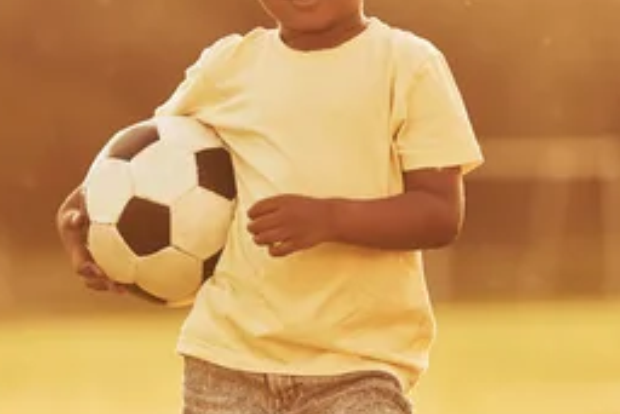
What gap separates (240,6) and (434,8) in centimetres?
278

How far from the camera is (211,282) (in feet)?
12.6

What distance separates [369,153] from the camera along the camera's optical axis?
3.67 metres

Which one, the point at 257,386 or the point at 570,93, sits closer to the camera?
the point at 257,386

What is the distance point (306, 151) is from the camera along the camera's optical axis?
12.1ft

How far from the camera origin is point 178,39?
1342 inches

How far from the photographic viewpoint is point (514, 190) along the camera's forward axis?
34.4 metres

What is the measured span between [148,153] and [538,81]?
3138 centimetres

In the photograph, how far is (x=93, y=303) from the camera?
1077 inches

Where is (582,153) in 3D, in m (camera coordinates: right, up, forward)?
(4.06, 0.80, 35.20)

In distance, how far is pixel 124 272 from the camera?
398 centimetres

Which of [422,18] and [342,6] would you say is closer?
[342,6]

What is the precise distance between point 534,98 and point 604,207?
1979 millimetres

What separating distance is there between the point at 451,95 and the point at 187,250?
53 cm

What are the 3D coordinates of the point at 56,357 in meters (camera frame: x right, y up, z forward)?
(-1.89, -1.13, 17.42)

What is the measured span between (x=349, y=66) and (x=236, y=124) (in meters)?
0.24

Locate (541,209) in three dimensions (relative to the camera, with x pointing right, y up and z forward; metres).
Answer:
(3.33, -0.03, 33.92)

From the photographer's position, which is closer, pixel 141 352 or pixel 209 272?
pixel 209 272

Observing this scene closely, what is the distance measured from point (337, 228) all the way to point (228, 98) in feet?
1.45

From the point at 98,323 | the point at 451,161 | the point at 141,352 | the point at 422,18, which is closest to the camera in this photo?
the point at 451,161

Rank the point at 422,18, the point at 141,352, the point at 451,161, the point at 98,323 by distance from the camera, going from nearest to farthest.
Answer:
the point at 451,161 < the point at 141,352 < the point at 98,323 < the point at 422,18

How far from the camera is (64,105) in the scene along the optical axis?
35049mm

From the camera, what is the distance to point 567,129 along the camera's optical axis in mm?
35809
